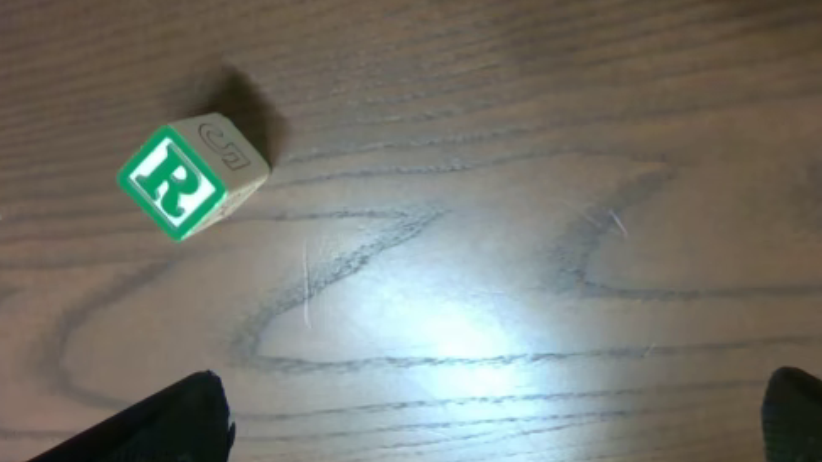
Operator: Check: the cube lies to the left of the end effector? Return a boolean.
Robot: true
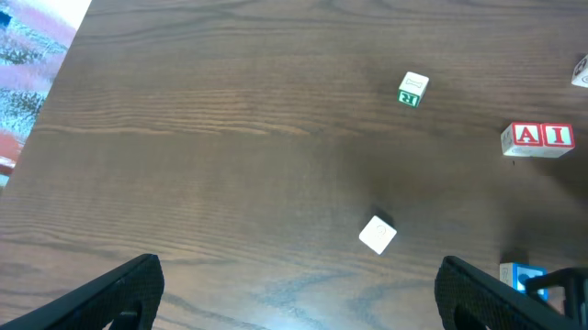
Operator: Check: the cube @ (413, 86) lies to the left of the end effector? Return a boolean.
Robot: false
